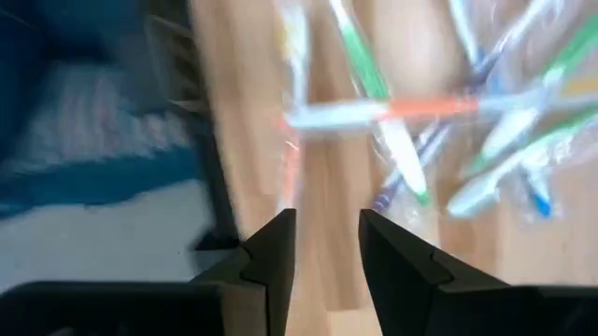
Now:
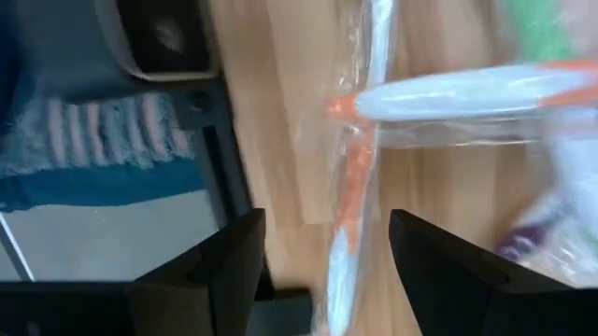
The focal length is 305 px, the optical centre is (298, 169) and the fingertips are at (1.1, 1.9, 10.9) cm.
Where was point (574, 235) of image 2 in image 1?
[405, 192]
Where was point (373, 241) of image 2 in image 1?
[304, 204]
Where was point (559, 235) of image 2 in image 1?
[399, 193]
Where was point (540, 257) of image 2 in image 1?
[393, 207]
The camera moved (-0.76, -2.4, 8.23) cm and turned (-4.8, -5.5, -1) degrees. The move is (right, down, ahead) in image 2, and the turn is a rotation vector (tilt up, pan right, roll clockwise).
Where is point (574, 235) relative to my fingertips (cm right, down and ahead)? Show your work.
Same point in image 1: (405, 192)
Lens distortion: small
Corrected for the turn = (405, 192) rotated by (4.8, 5.5, 1) degrees = (439, 169)
Disparity in x = 439 - 574 = -135 px
Pixels from centre = 439 - 298 = 141 px
Depth = (focal length * move right - pixels from centre * move ahead) / disparity = (305 * (-0.76) - 141 * 8.23) / (-135) = (-231.8 - 1160.43) / (-135) = -1392.23 / (-135) = 10.3 cm
Right of the camera = (x - centre x) * depth / focal length = (574 - 298) * 10.3 / 305 = 9.3 cm
Down from the camera = (y - centre y) * depth / focal length = (235 - 169) * 10.3 / 305 = 2.2 cm
Offset = (right, down, depth) - fingertips = (9.3, 2.2, 10.3) - (1.1, 1.9, 10.9) = (8.2, 0.3, -0.6) cm
Would closing now pinch that exact spot? no
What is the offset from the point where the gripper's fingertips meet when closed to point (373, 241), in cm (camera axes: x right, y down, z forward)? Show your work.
Same point in image 1: (304, 204)
Lens distortion: small
Corrected for the turn = (304, 204) rotated by (4.8, 5.5, 1) degrees = (333, 179)
Disparity in y = 179 - 241 = -62 px
Pixels from centre = 179 - 169 = 10 px
Depth = (focal length * move down - pixels from centre * move ahead) / disparity = (305 * (-2.4) - 10 * 8.23) / (-62) = (-732 - 82.3) / (-62) = -814.3 / (-62) = 13.1 cm
Right of the camera = (x - centre x) * depth / focal length = (373 - 298) * 13.1 / 305 = 3.2 cm
Down from the camera = (y - centre y) * depth / focal length = (241 - 169) * 13.1 / 305 = 3.1 cm
Offset = (right, down, depth) - fingertips = (3.2, 3.1, 13.1) - (1.1, 1.9, 10.9) = (2.1, 1.2, 2.2) cm
Would closing now pinch that exact spot? no
